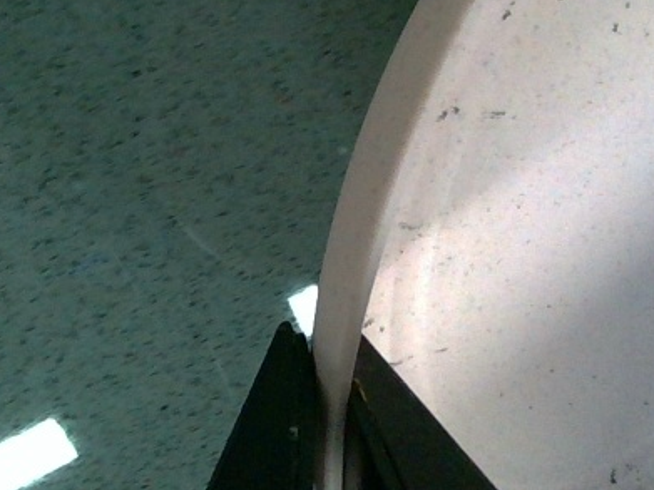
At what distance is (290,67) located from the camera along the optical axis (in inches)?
9.72

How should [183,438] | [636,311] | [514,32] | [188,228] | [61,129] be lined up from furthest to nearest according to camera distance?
1. [183,438]
2. [188,228]
3. [61,129]
4. [636,311]
5. [514,32]

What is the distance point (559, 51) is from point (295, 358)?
0.065 meters

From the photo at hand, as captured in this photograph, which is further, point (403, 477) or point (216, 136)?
point (216, 136)

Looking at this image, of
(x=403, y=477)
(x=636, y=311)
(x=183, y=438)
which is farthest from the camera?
(x=183, y=438)

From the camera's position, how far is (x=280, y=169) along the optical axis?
0.840ft

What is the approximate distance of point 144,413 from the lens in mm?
262

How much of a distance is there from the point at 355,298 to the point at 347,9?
0.639 ft

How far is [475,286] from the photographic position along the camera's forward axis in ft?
0.402

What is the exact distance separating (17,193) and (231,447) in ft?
0.607

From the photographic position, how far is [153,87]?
232 millimetres

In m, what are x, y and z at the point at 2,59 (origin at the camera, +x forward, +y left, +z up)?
(0.212, 0.110, 0.063)

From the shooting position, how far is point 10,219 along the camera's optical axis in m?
0.226

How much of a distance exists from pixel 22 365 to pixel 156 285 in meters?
0.058

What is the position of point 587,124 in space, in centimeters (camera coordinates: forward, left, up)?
(12.1, -4.5, 2.1)

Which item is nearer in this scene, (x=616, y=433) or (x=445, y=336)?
(x=445, y=336)

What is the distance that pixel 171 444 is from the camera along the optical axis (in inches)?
10.57

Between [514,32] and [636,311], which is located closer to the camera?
[514,32]

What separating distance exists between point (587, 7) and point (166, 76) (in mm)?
160

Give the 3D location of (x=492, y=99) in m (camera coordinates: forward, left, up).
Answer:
(0.106, -0.025, 0.023)

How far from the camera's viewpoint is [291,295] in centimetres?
27.1

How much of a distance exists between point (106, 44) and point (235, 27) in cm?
4.7

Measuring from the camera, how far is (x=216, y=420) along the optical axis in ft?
0.895
